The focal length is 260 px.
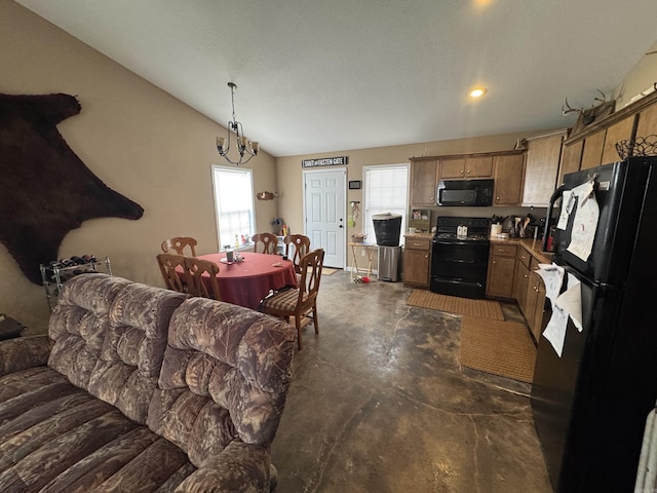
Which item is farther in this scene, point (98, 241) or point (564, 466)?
point (98, 241)

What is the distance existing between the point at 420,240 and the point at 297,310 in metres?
2.52

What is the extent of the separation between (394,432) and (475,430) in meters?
0.54

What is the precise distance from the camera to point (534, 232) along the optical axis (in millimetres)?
3689

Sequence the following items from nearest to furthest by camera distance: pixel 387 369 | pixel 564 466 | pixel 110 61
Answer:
pixel 564 466 → pixel 387 369 → pixel 110 61

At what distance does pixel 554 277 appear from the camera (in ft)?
4.91

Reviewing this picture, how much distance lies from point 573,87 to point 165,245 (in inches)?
184

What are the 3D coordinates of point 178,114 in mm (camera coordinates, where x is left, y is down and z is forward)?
(2082, -1826, 3580)

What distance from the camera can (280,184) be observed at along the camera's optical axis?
567 centimetres

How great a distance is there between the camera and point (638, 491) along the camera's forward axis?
1.06m

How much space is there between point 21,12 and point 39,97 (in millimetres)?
687

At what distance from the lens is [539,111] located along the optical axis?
3133 millimetres

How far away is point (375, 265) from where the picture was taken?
5105 millimetres

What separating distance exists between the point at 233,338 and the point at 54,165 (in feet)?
9.64

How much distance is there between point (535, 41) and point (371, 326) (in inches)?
120

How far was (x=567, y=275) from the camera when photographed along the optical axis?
4.50 ft

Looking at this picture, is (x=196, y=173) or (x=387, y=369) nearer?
(x=387, y=369)

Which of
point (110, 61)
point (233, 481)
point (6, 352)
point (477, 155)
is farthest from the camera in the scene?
point (477, 155)

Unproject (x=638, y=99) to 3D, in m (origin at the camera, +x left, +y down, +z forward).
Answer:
(-1.99, -0.95, 1.66)

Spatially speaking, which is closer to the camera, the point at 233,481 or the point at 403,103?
the point at 233,481

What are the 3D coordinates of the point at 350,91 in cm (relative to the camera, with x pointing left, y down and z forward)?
(-26, -183, 306)

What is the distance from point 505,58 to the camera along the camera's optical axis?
231 cm

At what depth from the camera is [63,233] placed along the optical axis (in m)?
2.61
